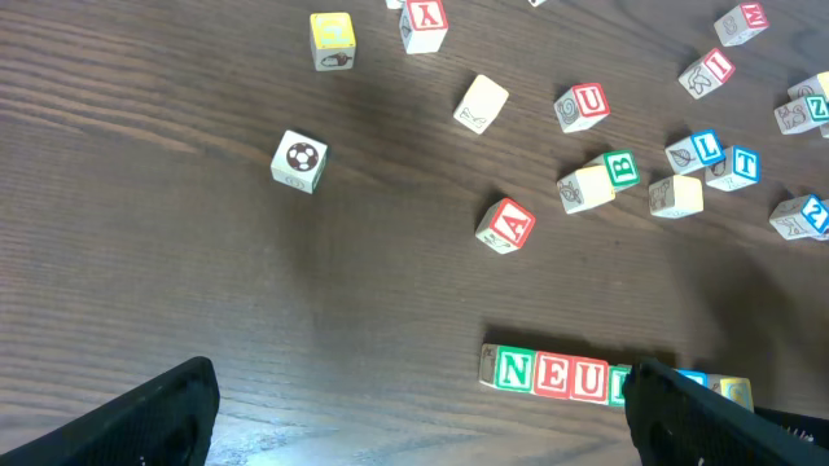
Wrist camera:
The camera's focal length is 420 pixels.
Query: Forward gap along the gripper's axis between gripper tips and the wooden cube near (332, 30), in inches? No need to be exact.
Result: 11 in
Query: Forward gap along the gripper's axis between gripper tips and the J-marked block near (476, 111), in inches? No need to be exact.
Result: 11 in
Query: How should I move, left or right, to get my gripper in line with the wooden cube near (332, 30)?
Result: left
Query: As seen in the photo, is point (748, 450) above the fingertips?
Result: no
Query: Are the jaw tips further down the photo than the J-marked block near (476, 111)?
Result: yes
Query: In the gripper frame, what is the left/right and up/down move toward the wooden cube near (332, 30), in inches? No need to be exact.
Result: 3 in left / 3 in up
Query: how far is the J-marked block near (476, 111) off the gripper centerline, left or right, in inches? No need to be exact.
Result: 2 in right
